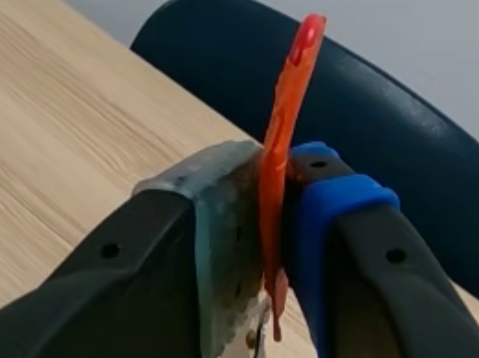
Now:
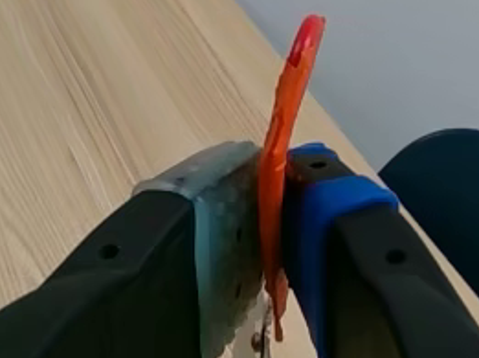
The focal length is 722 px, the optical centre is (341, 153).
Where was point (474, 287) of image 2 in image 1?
[233, 123]
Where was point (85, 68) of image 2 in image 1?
out of view
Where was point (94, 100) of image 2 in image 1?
out of view
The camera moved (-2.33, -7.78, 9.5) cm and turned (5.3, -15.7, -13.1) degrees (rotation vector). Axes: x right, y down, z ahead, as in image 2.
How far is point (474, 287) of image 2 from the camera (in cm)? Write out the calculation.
In image 1: (233, 123)
Lens distortion: small
With the camera's turn undone = (233, 123) rotated by (-5.3, 15.7, 13.1) degrees = (432, 189)
Shift in y = 189 - 287 = -98 px
Pixels from centre = 189 - 153 = 36 px
Depth = (focal length * move down - pixels from centre * move ahead) / shift = (722 * (-7.78) - 36 * 9.5) / (-98) = (-5617.16 - 342) / (-98) = -5959.16 / (-98) = 60.8 cm
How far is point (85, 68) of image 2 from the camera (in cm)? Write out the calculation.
In image 1: out of view, so can't triangulate
Depth by eye: about 61.2 cm
